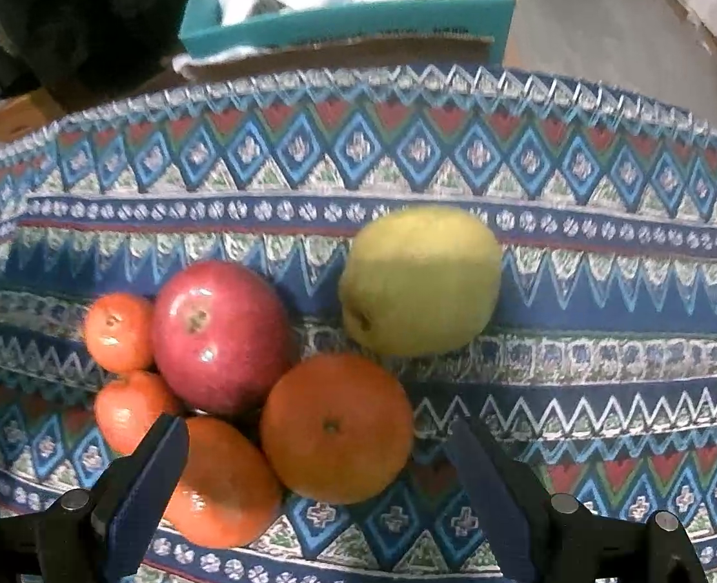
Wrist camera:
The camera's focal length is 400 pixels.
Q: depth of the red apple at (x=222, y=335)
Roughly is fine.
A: 6in or so.
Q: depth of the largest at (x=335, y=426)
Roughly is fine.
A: 6in or so.
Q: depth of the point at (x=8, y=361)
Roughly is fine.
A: 8in or so.
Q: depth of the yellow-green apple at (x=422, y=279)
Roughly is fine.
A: 6in or so.
